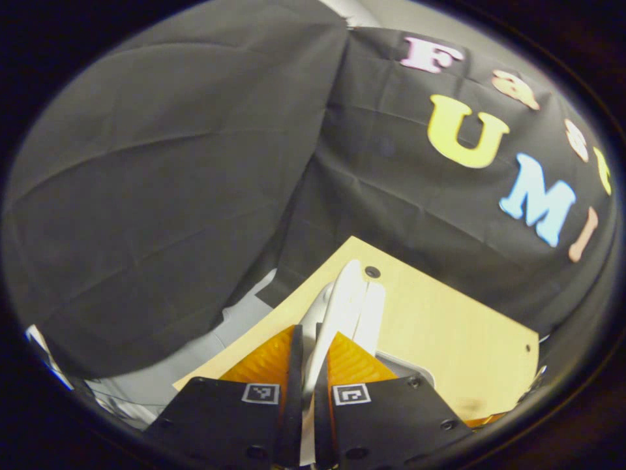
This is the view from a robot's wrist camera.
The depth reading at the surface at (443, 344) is 464 mm.
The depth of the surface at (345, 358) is 99 mm.
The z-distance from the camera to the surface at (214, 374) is 296 mm.
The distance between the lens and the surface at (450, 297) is 663 mm.
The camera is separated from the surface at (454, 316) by 577 mm.
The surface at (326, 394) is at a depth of 66 mm.
